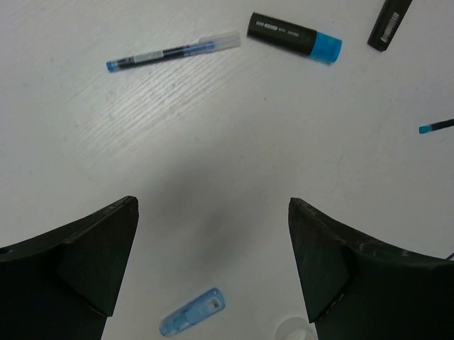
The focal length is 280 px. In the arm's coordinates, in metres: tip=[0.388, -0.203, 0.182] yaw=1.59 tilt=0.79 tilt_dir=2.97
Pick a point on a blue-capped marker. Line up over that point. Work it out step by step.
Blue-capped marker: pixel (322, 47)
Spot straight below the gripper: (189, 171)
Error right in the image ≈ 0.144 m
Error up in the image ≈ 0.136 m
Image right, in the arm's axes = (cos(yaw), sin(yaw)) = (cos(1.59), sin(1.59)) = (-0.019, 1.000)
Image up, in the arm's axes = (-sin(yaw), cos(yaw)) = (-1.000, -0.019)
Move = error right * image right + error up * image up = 0.144 * (-0.019, 1.000) + 0.136 * (-1.000, -0.019) = (-0.139, 0.141) m
New position = tip + move = (0.388, -0.203) + (-0.139, 0.141) = (0.249, -0.062) m
Length of the move = sqrt((-0.139)^2 + 0.141^2) = 0.198 m
Lined up to begin with (within 0.02 m)? 0.198 >= 0.02, so no
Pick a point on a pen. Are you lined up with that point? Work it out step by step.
Pen: pixel (229, 40)
Spot straight below the gripper: (189, 171)
Error right in the image ≈ 0.043 m
Error up in the image ≈ 0.142 m
Image right, in the arm's axes = (cos(yaw), sin(yaw)) = (cos(1.59), sin(1.59)) = (-0.019, 1.000)
Image up, in the arm's axes = (-sin(yaw), cos(yaw)) = (-1.000, -0.019)
Move = error right * image right + error up * image up = 0.043 * (-0.019, 1.000) + 0.142 * (-1.000, -0.019) = (-0.143, 0.040) m
New position = tip + move = (0.388, -0.203) + (-0.143, 0.040) = (0.245, -0.163) m
Length of the move = sqrt((-0.143)^2 + 0.040^2) = 0.148 m
Lined up (within 0.02 m)? 0.148 >= 0.02, so no
